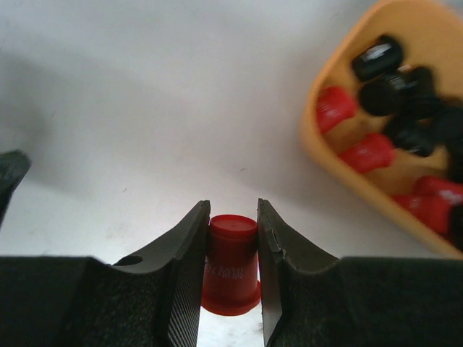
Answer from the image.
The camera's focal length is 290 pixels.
The black capsule @ column 383, row 58 has a width of 2.9 cm.
Along the camera's viewing axis, the shallow orange plastic basket is 24.6 cm out.
Measured from the camera, the black capsule @ column 383, row 58 is 25.8 cm away.
